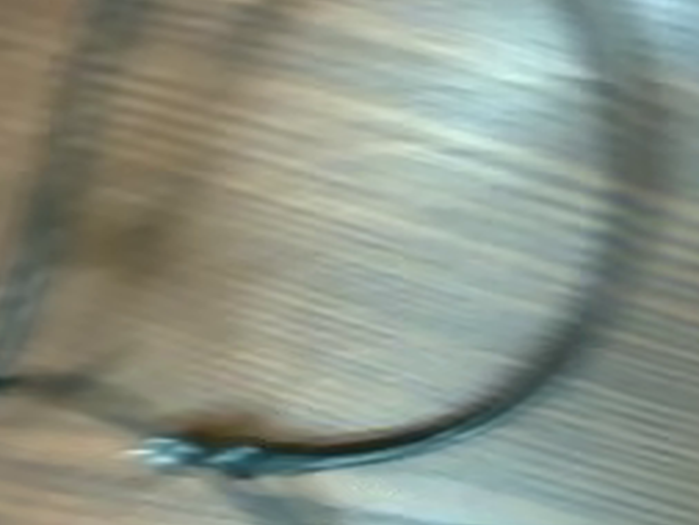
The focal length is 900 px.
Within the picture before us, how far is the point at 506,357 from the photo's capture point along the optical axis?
0.193m

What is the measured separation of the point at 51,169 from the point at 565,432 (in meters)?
0.134

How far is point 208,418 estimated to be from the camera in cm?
21.6

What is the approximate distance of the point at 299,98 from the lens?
19.7 centimetres

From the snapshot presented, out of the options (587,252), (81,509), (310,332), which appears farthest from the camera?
(81,509)

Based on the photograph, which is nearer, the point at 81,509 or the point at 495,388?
the point at 495,388

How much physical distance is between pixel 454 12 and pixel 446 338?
6.9 cm

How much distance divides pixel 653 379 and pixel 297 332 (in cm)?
7.9

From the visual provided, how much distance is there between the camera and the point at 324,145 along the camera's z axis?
0.646 ft

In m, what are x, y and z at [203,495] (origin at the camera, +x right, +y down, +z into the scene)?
(-0.036, 0.058, 0.220)

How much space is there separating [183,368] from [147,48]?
74mm

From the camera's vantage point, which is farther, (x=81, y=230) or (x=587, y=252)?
(x=81, y=230)

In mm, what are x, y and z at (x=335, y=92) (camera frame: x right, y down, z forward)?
(-3, -36, 194)

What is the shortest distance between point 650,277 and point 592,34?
5.0cm

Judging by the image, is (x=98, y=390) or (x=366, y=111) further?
(x=98, y=390)

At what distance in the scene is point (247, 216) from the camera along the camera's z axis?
0.672 feet

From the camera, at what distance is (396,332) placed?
0.199m

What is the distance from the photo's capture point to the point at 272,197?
20.2 cm

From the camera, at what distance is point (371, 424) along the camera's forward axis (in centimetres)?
20.4

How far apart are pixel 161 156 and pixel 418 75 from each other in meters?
0.062

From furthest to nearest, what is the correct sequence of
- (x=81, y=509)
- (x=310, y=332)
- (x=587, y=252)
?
(x=81, y=509)
(x=310, y=332)
(x=587, y=252)

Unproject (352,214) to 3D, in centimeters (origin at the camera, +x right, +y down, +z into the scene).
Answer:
(0.1, -1.0, 19.8)

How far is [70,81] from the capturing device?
8.35 inches
